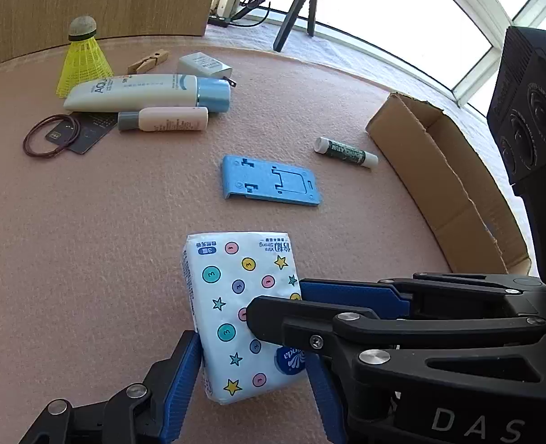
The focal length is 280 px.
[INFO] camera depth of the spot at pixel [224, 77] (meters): 0.244
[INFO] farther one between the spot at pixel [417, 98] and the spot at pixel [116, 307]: spot at pixel [417, 98]
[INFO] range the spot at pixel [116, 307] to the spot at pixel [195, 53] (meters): 0.246
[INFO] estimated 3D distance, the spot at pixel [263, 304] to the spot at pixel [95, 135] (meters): 0.175
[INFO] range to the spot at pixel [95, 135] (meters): 0.171
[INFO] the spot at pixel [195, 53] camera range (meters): 0.238
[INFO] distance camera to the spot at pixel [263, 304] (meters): 0.106
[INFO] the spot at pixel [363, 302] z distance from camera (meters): 0.117
